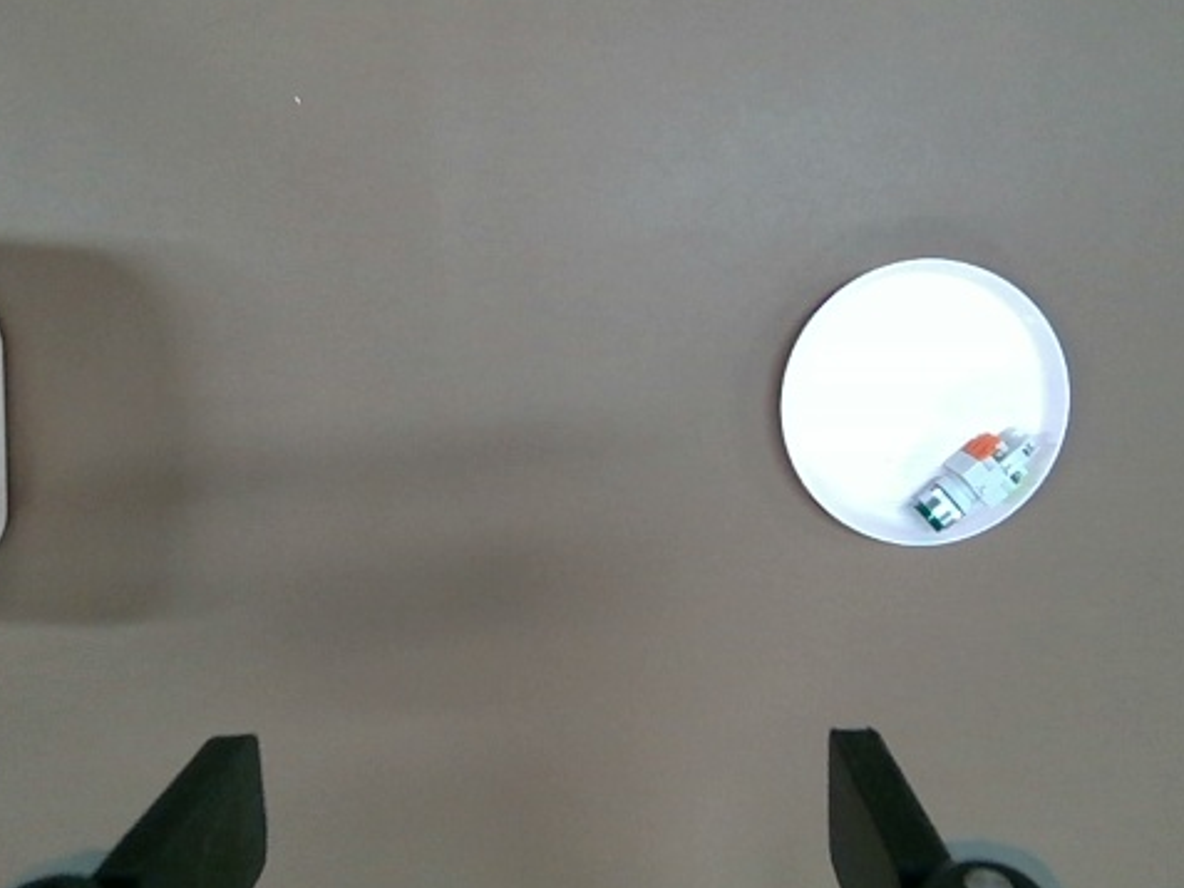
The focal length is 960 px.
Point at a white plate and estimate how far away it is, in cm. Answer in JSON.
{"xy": [932, 353], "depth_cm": 62.3}
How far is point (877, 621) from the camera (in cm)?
64.9
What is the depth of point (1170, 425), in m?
0.633
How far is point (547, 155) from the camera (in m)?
0.613
